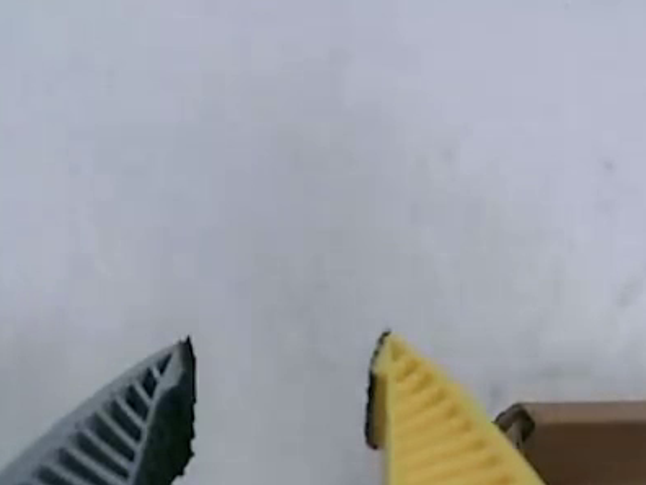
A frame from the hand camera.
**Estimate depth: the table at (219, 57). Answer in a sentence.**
It's roughly 28.7 cm from the lens.

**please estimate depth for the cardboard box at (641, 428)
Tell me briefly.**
About 16.7 cm from the camera.

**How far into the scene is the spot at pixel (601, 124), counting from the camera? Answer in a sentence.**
I'd say 27.6 cm.

